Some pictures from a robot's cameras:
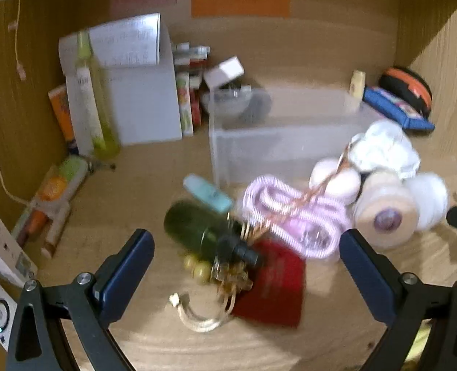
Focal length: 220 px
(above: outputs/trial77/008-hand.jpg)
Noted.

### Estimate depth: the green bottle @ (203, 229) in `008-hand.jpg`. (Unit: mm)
174mm

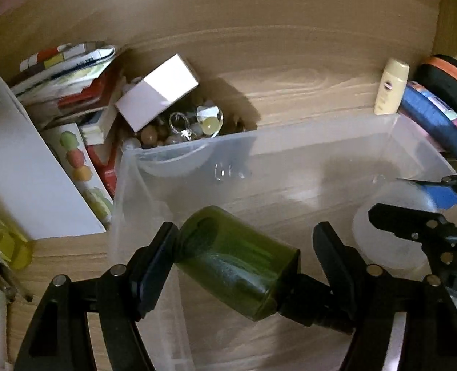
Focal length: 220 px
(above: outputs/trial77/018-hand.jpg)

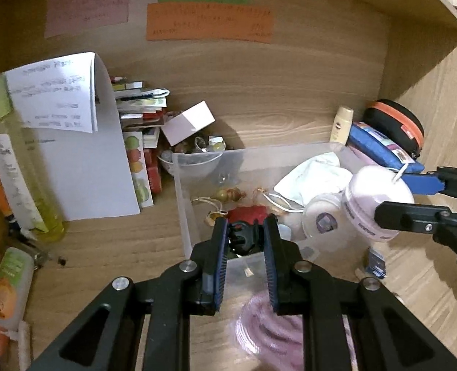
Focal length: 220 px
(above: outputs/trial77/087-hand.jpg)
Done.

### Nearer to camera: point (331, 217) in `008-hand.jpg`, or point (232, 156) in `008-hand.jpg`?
point (331, 217) in `008-hand.jpg`

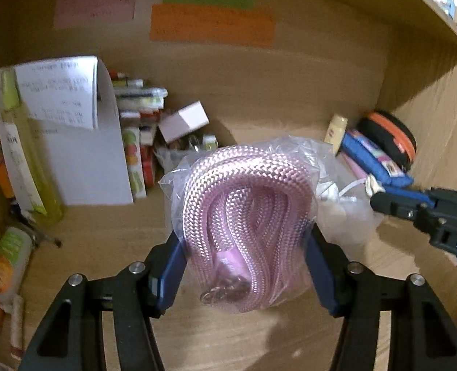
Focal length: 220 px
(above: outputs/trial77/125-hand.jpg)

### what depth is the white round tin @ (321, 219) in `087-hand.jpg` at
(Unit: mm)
233mm

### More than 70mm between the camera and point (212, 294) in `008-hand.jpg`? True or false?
true

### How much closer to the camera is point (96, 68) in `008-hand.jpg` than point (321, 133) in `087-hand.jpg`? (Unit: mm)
196mm

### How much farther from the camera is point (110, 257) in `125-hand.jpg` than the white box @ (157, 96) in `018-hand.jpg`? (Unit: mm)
66mm

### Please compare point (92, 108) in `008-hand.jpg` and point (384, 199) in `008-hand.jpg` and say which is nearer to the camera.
point (384, 199) in `008-hand.jpg`

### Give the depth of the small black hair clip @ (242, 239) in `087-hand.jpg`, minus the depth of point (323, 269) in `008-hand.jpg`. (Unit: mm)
-59mm

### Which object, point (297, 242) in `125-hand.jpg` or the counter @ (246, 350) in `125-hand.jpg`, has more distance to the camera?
the counter @ (246, 350) in `125-hand.jpg`

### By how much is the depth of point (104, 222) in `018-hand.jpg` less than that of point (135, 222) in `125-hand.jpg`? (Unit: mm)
84mm

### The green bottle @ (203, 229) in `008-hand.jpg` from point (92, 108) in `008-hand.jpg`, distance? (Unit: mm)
273mm

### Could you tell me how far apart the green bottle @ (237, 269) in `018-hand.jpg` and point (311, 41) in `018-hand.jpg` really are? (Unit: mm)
269mm

